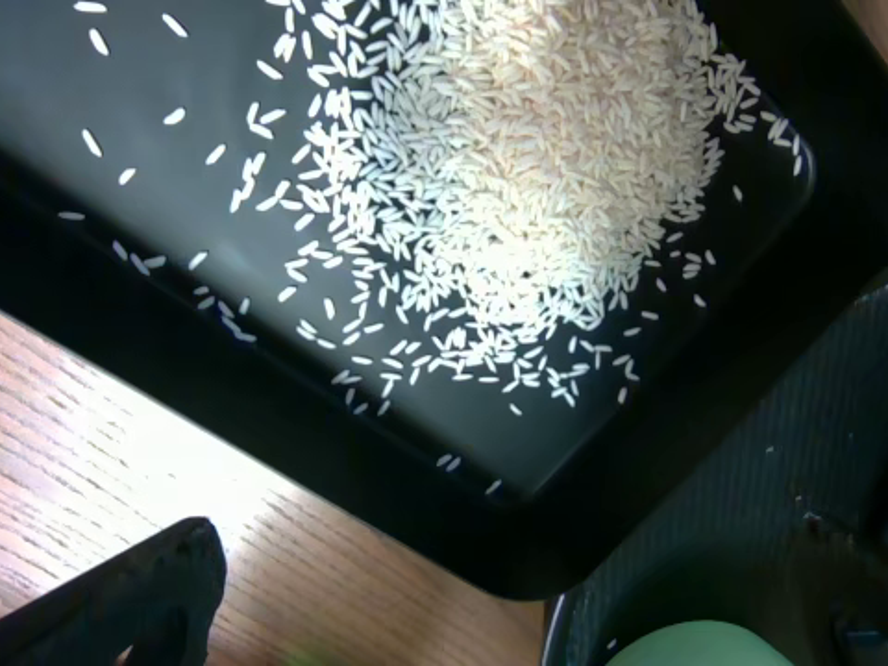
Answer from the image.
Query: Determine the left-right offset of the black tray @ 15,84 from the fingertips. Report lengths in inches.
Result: left by 5.0 inches
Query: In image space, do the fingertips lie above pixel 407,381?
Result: no
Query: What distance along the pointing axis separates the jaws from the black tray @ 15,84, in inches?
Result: 3.8 inches
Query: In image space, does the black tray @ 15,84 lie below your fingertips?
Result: no
